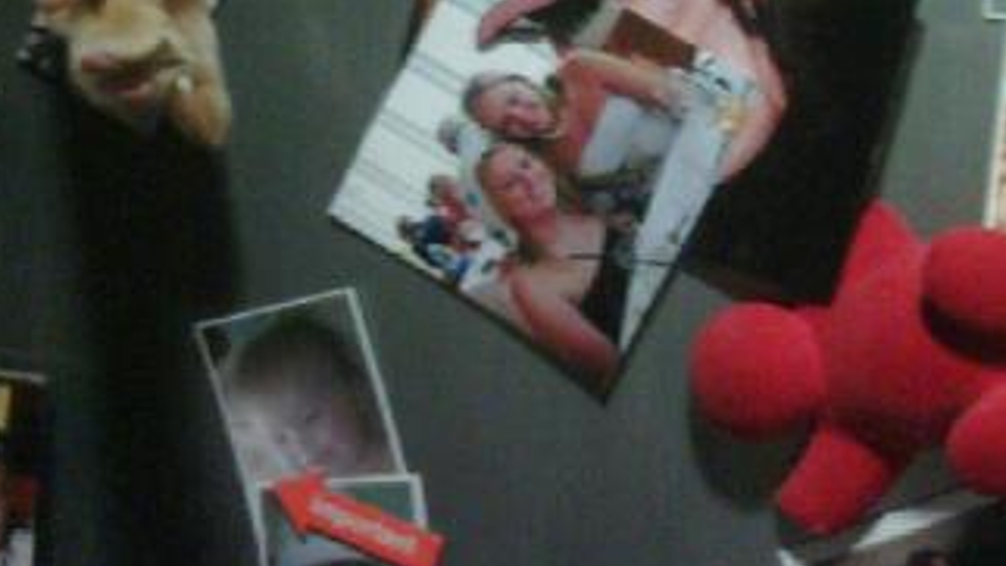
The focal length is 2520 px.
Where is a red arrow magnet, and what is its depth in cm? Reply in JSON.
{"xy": [357, 523], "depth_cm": 104.7}
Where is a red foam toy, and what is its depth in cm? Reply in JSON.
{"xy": [895, 370], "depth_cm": 96.0}
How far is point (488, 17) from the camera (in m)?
1.033
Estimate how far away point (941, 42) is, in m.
0.992
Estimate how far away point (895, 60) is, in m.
0.991
